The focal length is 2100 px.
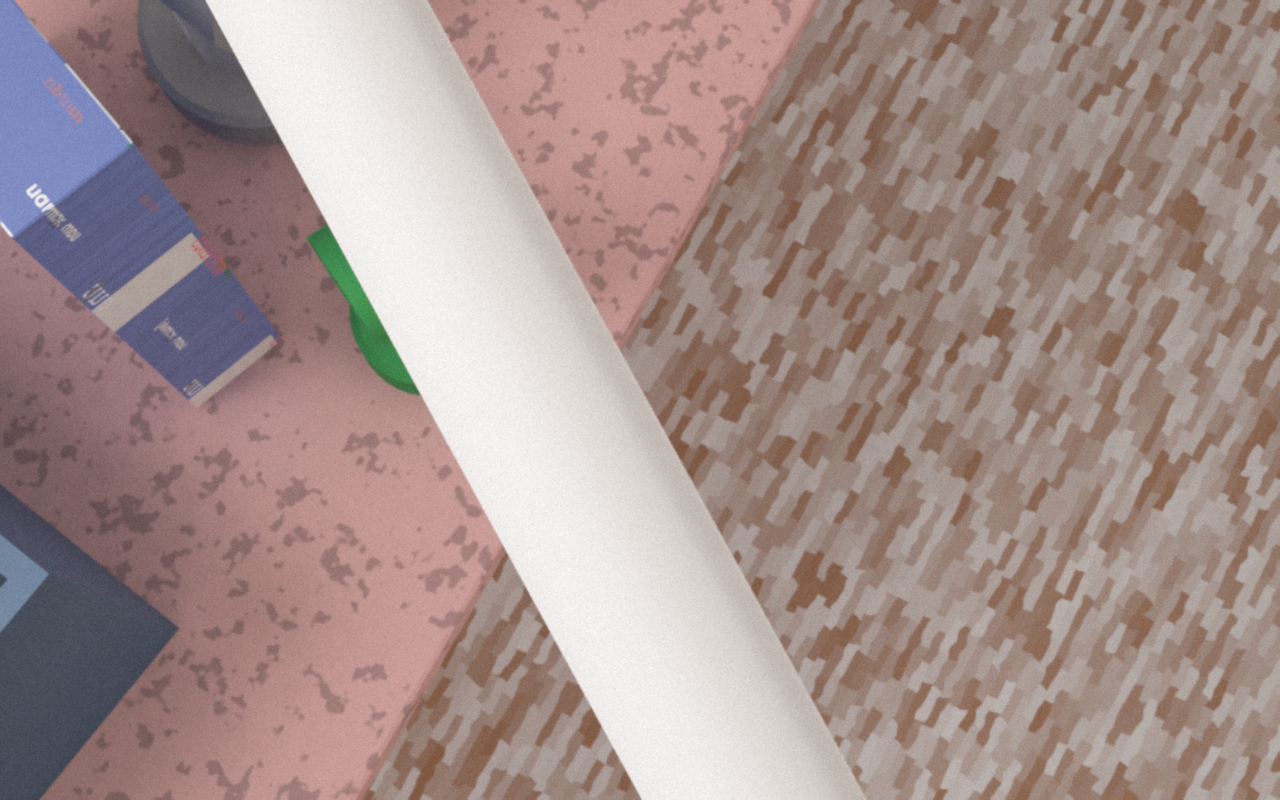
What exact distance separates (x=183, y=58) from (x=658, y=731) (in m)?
0.660

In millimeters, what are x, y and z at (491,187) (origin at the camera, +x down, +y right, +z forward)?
(-45, -31, 442)

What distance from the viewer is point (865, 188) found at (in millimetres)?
1735

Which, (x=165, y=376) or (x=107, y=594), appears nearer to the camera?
(x=107, y=594)

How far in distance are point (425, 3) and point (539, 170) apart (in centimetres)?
58.1

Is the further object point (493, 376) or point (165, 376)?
point (165, 376)

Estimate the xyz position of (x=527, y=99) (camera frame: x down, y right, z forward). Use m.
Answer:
(-0.149, -0.056, 1.043)

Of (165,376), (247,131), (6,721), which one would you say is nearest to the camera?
(6,721)

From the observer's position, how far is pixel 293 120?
1.463 ft

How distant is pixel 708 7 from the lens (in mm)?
1052

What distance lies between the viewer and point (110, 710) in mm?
982

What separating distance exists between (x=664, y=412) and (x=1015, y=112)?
388mm

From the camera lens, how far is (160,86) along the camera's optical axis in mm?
1013

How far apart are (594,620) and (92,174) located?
0.360m

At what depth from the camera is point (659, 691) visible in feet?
1.426

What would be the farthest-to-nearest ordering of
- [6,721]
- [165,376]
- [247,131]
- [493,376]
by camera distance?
[247,131] → [165,376] → [6,721] → [493,376]

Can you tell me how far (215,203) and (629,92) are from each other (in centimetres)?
21.2

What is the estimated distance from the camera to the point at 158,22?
101.5 centimetres

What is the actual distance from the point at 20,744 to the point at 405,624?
0.187 metres

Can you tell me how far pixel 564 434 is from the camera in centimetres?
43.6

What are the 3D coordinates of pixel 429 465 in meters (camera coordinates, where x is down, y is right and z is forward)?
(0.031, -0.101, 1.007)

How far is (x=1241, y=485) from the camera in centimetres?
168.4

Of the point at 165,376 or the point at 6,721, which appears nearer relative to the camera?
the point at 6,721
